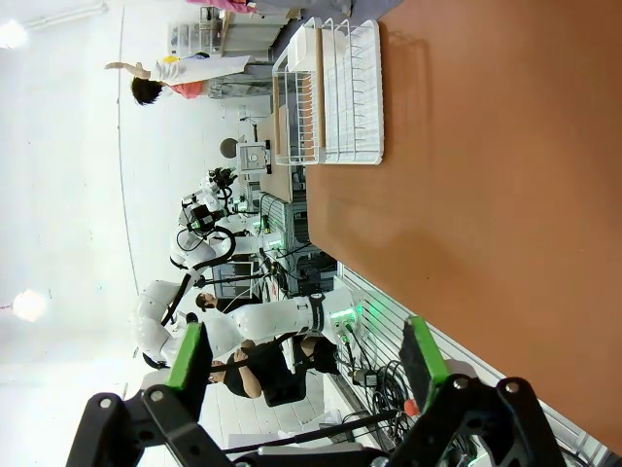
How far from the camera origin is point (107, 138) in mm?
2961

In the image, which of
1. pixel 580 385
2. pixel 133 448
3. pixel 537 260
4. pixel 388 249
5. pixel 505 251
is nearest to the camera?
pixel 133 448

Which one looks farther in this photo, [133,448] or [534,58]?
[534,58]

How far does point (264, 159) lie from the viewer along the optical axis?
254.0cm

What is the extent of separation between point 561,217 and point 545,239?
3.8 cm

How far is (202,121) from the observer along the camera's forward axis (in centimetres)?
323.1

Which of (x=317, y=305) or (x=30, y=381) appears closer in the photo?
(x=317, y=305)

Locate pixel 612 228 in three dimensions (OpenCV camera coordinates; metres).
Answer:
(0.307, -0.012, 0.264)

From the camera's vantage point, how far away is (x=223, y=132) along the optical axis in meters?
3.315

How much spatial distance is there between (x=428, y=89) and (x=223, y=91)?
306.5cm

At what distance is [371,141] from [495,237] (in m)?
0.368

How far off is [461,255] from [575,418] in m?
0.315

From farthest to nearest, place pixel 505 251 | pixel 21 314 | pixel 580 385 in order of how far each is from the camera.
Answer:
pixel 21 314
pixel 505 251
pixel 580 385

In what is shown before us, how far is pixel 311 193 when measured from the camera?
4.344ft

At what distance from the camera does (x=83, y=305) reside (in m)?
3.132

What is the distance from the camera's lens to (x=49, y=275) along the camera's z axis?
298.1 cm

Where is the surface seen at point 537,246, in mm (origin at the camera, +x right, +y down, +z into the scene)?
(281, 8, 375)

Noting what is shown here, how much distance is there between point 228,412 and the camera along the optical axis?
259.0 centimetres

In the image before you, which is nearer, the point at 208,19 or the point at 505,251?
the point at 505,251

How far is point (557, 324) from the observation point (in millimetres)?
346

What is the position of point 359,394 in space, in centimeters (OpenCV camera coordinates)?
(16.6, 54.0, 114.8)

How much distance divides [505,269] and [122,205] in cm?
344.5

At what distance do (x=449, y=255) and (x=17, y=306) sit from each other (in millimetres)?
4272
